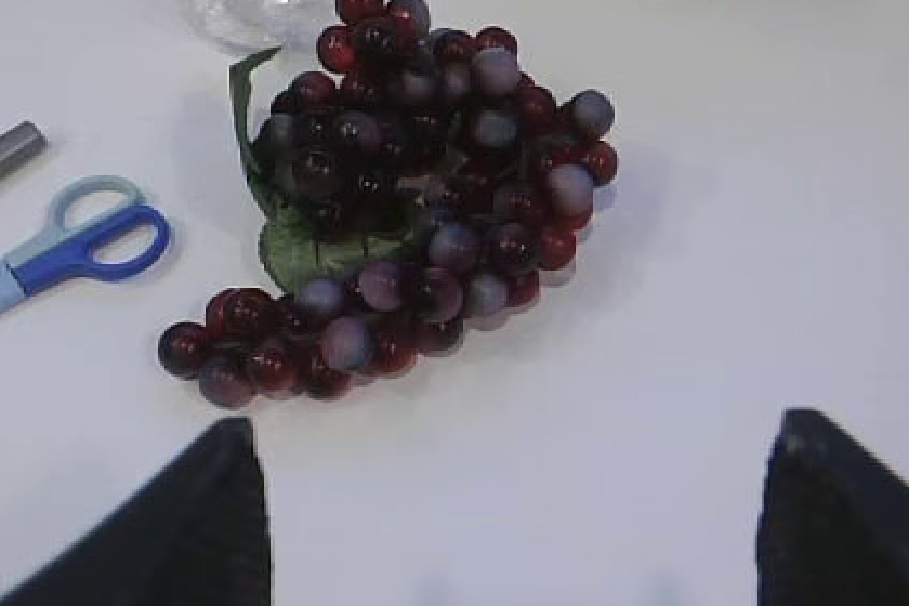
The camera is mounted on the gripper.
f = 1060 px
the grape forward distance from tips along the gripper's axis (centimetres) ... 26.4
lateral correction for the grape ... left
